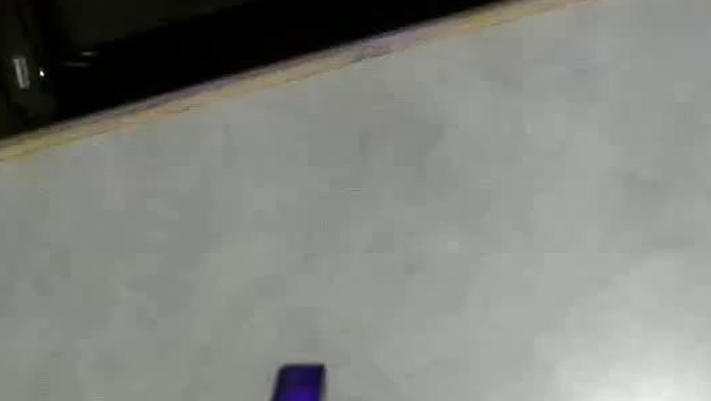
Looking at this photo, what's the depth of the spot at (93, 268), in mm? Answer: 573 mm
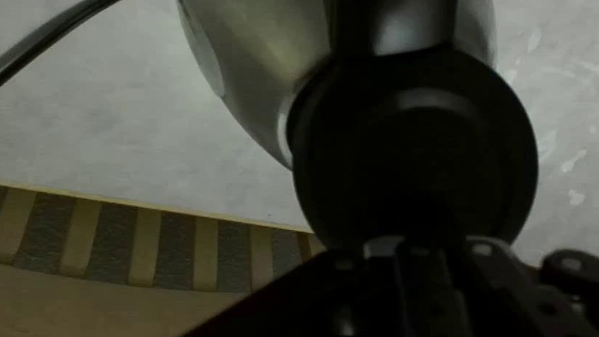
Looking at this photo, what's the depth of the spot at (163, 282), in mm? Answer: 556 mm
